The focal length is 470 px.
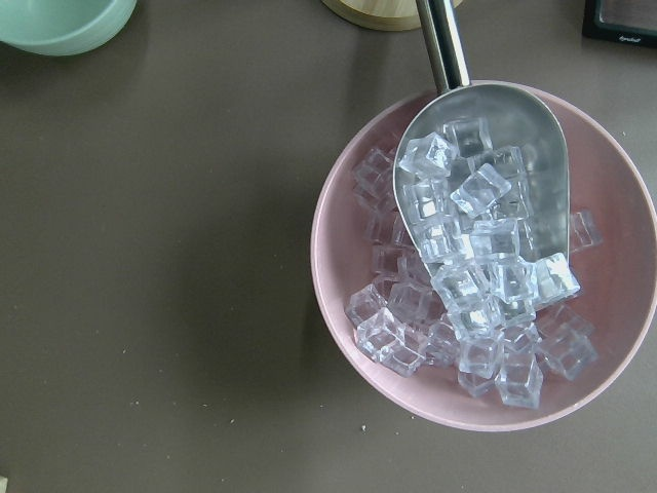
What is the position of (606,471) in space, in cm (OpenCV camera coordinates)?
(20.5, 16.9, 35.1)

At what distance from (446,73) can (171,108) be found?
22.4 cm

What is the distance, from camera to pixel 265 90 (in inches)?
14.87

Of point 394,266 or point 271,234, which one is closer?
point 394,266

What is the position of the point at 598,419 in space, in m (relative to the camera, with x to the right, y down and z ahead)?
(0.201, 0.131, 0.354)

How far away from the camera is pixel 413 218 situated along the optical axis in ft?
0.91

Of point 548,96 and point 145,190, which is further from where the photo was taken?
point 145,190

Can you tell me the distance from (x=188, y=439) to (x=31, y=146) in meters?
0.26

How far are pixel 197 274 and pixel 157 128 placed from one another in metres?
0.12

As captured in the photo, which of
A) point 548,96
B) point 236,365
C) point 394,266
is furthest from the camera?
point 236,365

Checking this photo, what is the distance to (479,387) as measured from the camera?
0.29m

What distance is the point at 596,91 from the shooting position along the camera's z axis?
0.38 m

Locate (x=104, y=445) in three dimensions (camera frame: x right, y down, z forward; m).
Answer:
(-0.169, 0.150, 0.355)

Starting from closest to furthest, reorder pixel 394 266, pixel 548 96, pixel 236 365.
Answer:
pixel 548 96
pixel 394 266
pixel 236 365

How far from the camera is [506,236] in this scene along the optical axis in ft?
0.89

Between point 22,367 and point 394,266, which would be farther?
point 22,367

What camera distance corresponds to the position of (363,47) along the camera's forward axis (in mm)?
380

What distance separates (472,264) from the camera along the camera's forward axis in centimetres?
27.4

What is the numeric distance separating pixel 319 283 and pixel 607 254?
0.19 m

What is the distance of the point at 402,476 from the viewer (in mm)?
352

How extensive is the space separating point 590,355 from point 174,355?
11.20 inches

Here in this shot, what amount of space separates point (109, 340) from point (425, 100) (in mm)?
287

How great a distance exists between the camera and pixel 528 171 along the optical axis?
0.28 m
